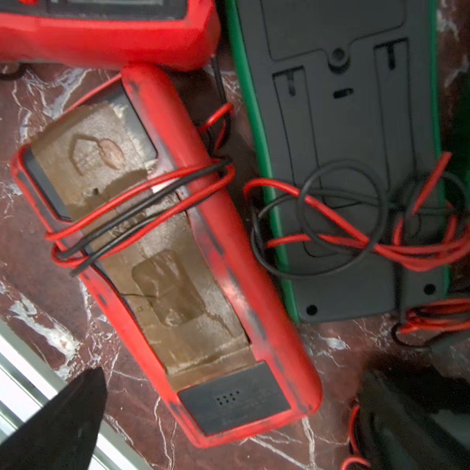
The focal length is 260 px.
The red multimeter @ (185, 296) sits on which side of the fingers, left or right?
A. right
B. left
B.
How far forward of the tool tip is the red multimeter @ (185, 296), along the tool axis?
A. 0.018 m
B. 0.026 m
C. 0.012 m
D. 0.040 m
D.
by how far is the red multimeter @ (185, 296) above or below the gripper axis in the wrist cam image
up: 0.004 m
